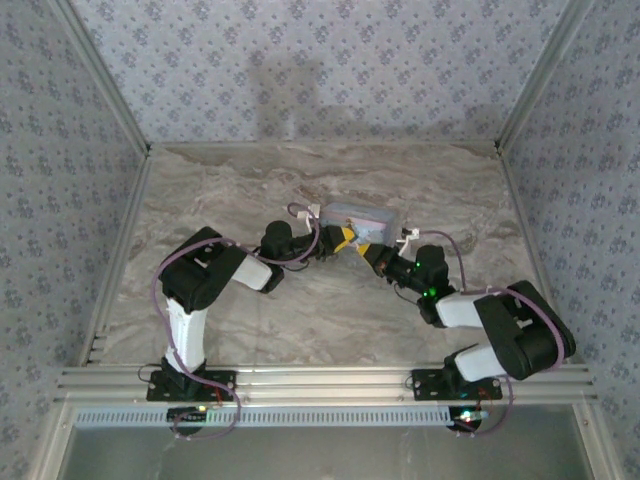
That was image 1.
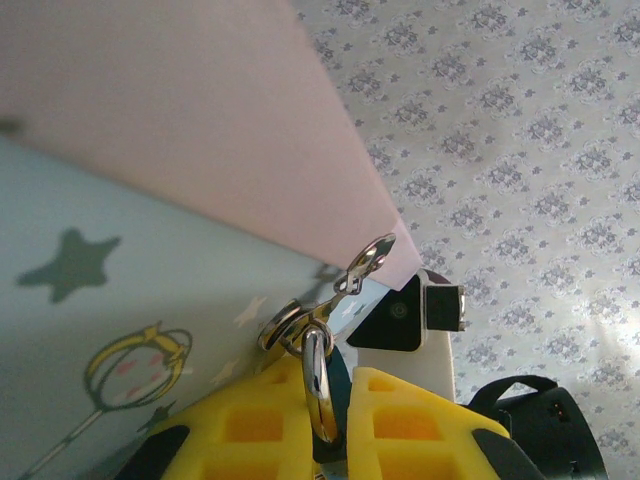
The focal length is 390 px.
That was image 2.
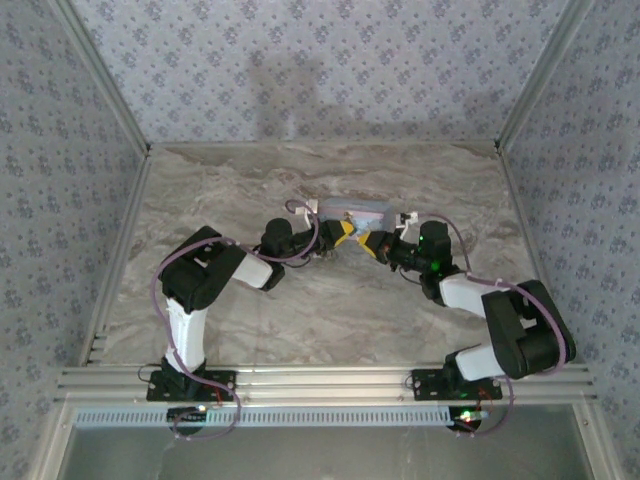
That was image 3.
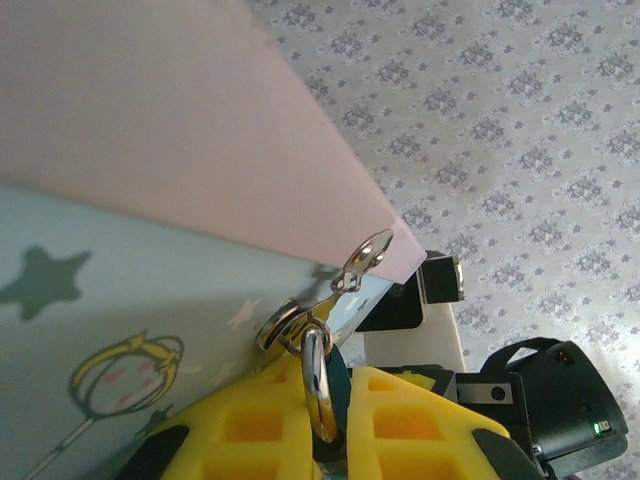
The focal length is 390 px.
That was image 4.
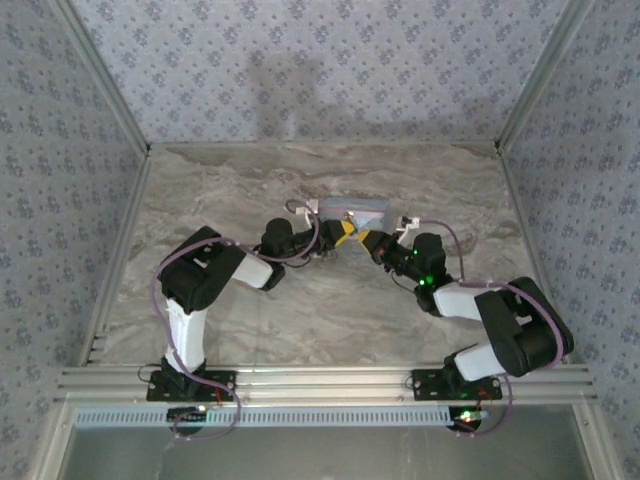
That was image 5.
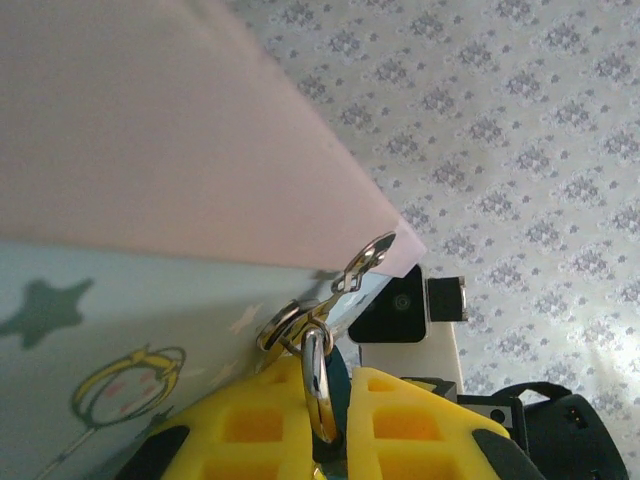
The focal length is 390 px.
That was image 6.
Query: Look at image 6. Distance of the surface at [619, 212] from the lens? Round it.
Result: approximately 60cm
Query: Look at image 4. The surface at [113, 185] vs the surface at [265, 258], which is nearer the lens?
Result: the surface at [113, 185]
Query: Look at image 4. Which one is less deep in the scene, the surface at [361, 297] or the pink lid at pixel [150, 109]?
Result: the pink lid at pixel [150, 109]
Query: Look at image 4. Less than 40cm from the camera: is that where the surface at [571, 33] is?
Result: no
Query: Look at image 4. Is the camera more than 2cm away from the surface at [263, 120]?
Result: yes
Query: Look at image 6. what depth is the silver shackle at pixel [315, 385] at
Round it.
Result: approximately 7cm
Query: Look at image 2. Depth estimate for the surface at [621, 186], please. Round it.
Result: approximately 59cm
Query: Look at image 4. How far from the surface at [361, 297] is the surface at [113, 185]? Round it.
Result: approximately 10cm
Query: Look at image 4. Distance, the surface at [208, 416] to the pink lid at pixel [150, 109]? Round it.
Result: approximately 5cm
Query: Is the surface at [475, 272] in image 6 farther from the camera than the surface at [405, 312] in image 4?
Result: yes
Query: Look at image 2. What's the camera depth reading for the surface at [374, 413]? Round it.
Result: approximately 7cm
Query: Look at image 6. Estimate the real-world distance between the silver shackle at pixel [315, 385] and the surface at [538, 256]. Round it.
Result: approximately 64cm
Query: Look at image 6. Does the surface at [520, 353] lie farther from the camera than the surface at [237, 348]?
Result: yes
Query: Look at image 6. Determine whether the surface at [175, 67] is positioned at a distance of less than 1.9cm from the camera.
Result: no
